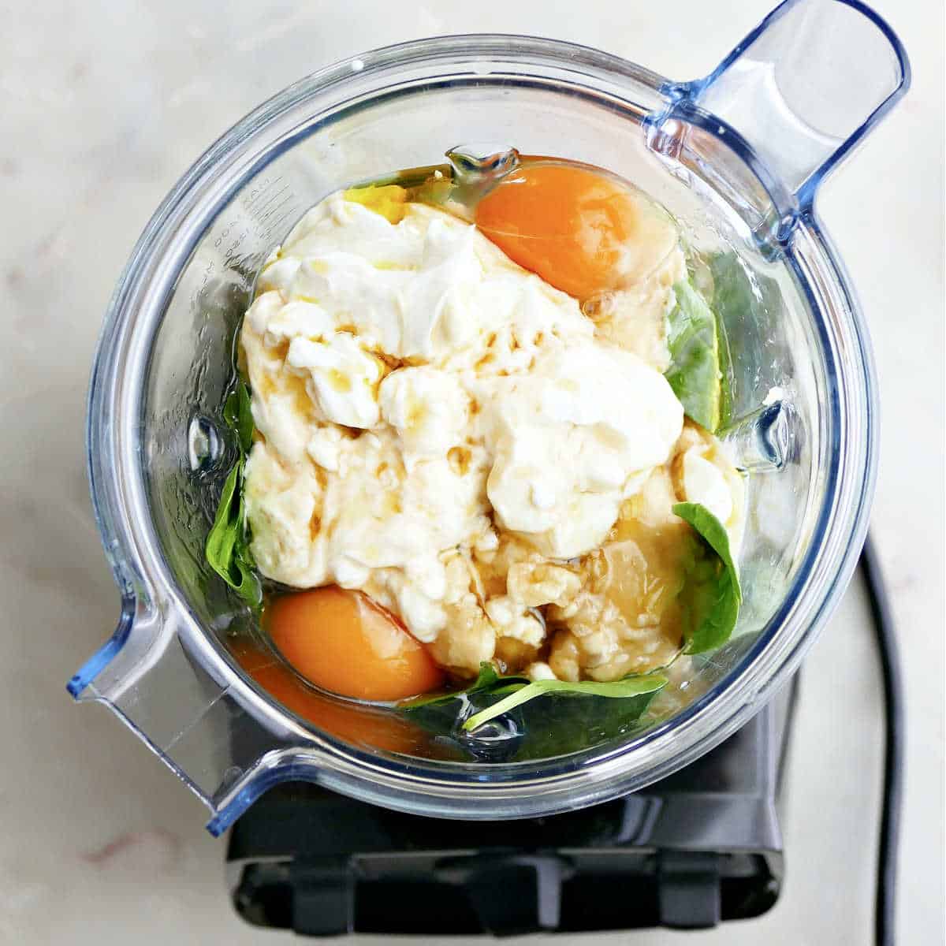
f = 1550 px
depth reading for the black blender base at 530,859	48.5 centimetres
